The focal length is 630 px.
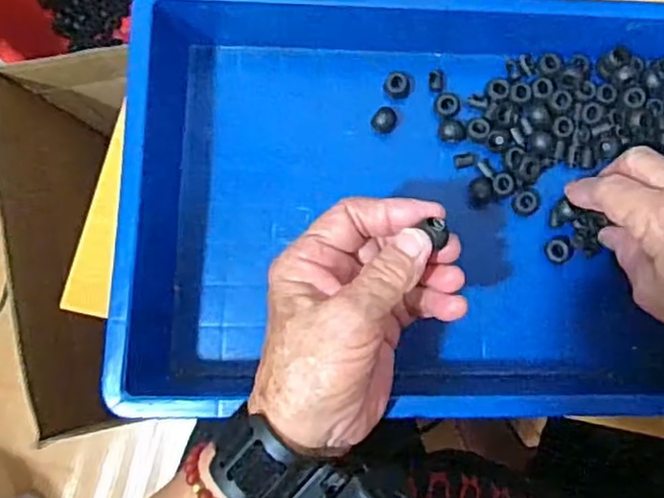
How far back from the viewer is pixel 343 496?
0.30 m

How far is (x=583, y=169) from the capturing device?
1.317 ft

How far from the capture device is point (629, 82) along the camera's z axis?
0.39m

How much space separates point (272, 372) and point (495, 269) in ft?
0.58

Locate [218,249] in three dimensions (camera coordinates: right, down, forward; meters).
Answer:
(-0.070, 0.000, 0.427)

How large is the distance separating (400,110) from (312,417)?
0.722ft

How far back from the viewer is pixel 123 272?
0.37m

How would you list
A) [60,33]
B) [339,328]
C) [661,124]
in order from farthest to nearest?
[60,33] > [661,124] > [339,328]

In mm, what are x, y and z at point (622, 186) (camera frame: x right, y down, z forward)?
(159, -34, 323)

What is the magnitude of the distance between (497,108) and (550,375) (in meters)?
0.18

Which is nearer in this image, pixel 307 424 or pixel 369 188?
pixel 307 424

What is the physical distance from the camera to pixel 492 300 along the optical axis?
0.41 meters

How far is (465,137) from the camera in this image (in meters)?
0.41

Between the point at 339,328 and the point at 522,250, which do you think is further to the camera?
the point at 522,250

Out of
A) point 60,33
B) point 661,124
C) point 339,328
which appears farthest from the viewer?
point 60,33

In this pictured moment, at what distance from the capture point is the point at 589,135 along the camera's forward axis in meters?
0.40

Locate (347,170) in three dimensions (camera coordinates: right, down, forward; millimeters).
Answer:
(12, -54, 434)

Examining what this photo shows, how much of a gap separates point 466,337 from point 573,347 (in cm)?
7.0

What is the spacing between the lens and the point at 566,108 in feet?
1.32

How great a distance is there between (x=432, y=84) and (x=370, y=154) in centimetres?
6.4

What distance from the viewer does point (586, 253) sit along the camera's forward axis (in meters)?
0.40

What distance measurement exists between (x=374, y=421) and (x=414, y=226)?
0.330 feet

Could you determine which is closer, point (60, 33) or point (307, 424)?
point (307, 424)
